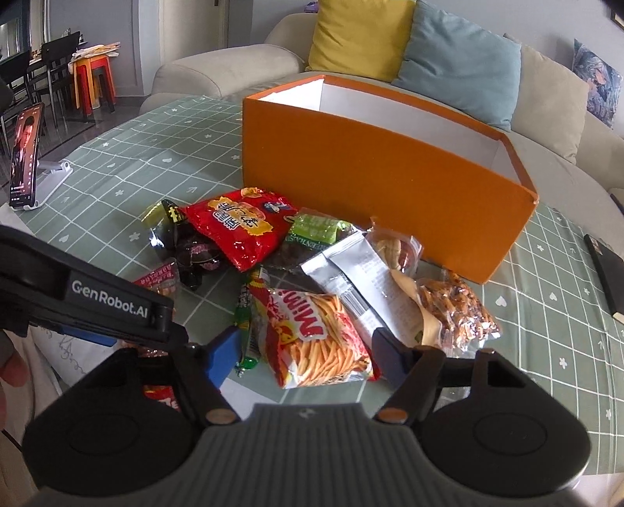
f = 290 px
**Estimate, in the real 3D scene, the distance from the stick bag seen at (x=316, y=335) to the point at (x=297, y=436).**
Roughly 108 mm in a straight line.

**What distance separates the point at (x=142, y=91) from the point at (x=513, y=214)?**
Somewhere around 2526 mm.

